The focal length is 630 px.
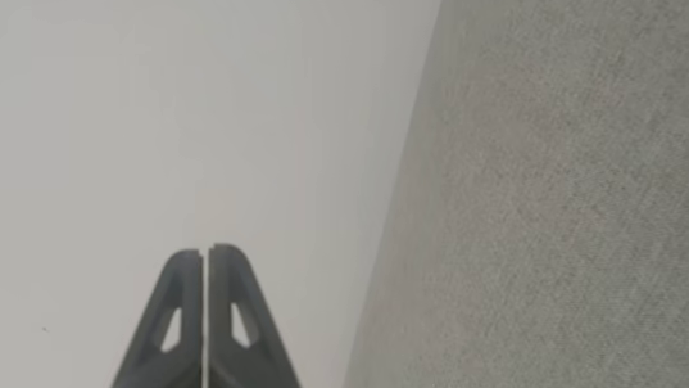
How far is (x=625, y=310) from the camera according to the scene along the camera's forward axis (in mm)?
222

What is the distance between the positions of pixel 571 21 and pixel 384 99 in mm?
381

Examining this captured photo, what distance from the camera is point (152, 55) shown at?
516 millimetres

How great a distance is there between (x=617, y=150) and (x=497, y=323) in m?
0.105

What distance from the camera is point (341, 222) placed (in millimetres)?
708

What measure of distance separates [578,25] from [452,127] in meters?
0.122

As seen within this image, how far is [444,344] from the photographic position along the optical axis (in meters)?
0.360

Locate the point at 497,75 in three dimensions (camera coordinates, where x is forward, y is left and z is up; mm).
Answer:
(310, -68, 55)

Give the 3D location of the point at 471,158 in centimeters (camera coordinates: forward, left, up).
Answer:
(33.6, -6.1, 1.8)

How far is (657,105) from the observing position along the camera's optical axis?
0.208m

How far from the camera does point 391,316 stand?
1.487ft

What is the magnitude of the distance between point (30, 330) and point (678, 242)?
616mm

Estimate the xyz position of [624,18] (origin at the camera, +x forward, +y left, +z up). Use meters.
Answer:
(0.223, -0.087, 0.056)

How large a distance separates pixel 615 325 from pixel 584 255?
2.6 cm

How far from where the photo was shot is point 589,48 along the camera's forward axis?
0.241 m

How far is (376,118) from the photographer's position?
0.637 m

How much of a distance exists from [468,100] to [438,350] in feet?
0.441

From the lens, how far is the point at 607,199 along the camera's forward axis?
0.230 metres
